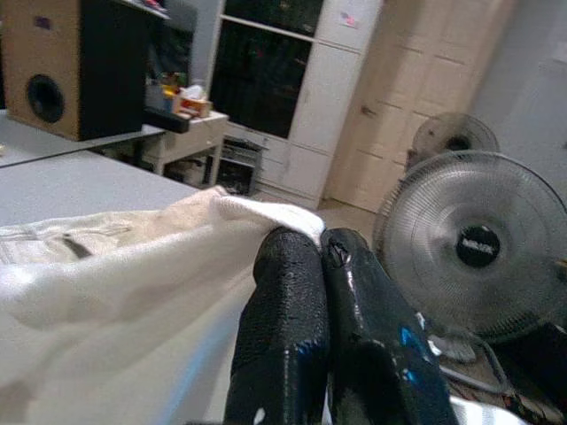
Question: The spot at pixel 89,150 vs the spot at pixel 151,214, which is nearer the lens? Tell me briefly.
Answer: The spot at pixel 151,214, by the look of it.

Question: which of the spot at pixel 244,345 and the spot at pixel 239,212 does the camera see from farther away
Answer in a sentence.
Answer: The farther one is the spot at pixel 239,212.

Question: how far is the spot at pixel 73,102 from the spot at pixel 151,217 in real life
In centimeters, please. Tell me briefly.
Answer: Approximately 43.8 cm.

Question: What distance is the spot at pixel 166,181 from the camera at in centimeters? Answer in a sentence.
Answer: It's 81.6 cm away.

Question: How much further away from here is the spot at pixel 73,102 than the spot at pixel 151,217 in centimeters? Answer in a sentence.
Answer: My estimate is 22.8 cm.

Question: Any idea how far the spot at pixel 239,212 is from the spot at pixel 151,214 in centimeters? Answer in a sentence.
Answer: They're about 55.9 cm apart.

